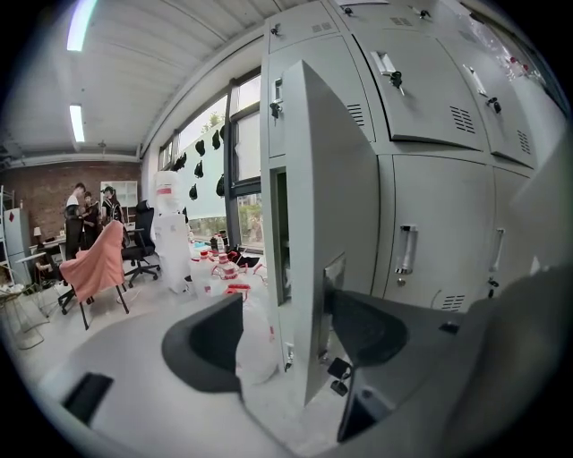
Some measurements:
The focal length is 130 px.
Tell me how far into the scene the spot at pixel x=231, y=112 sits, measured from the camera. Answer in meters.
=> The spot at pixel x=231, y=112 sits about 1.222 meters away.
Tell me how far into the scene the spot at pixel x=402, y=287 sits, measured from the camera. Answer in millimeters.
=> I'd estimate 238 millimeters.
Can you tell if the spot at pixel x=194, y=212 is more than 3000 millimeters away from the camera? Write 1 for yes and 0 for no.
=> 0
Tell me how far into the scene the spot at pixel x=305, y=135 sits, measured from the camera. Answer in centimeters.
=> Somewhere near 6.5 centimeters.
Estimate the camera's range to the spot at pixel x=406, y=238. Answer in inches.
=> Roughly 8.9 inches.
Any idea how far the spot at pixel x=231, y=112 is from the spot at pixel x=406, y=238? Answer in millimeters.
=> They're about 1927 millimeters apart.
